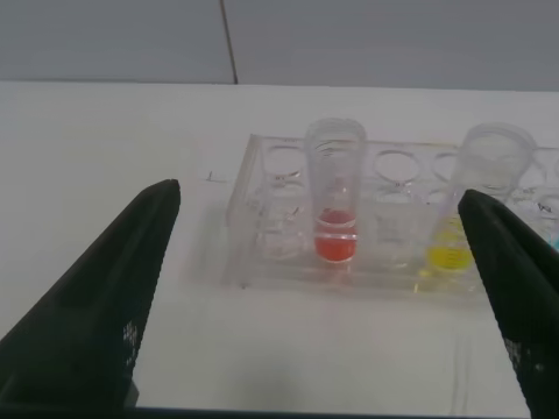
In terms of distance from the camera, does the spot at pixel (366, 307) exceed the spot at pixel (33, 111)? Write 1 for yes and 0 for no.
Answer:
0
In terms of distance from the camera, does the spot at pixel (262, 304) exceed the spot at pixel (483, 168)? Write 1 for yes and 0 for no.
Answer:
1
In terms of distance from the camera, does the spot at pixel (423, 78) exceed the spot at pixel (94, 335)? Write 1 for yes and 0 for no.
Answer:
1
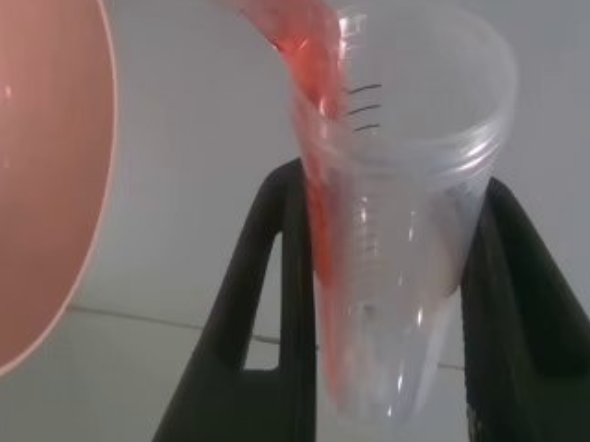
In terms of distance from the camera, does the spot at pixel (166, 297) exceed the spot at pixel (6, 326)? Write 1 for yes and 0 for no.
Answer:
1
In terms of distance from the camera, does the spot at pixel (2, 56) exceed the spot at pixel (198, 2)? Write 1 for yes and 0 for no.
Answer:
0
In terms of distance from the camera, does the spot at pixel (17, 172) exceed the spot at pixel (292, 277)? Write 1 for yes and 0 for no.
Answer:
1
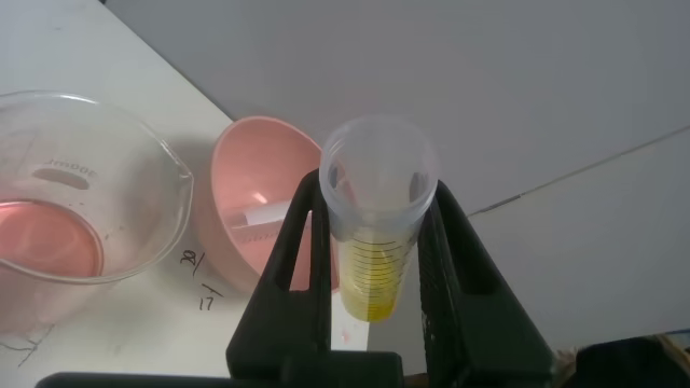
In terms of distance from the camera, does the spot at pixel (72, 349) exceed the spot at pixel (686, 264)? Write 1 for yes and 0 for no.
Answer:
0
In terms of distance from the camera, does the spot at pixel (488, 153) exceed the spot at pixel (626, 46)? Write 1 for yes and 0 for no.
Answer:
1
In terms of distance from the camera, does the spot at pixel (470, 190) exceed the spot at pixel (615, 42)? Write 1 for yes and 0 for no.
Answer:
1
